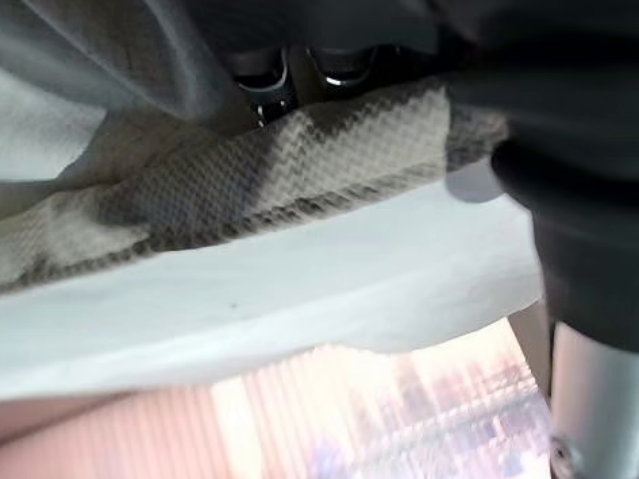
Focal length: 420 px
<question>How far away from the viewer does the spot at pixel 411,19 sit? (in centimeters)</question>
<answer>8.0 centimeters</answer>
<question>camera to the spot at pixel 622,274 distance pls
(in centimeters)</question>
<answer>6.9 centimeters</answer>
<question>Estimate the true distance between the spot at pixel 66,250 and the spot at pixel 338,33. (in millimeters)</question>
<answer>95 millimeters</answer>
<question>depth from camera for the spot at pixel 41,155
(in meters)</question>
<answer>0.127 meters</answer>
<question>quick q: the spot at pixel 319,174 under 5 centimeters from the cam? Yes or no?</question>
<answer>no</answer>
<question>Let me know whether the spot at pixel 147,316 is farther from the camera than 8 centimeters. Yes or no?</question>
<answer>yes</answer>
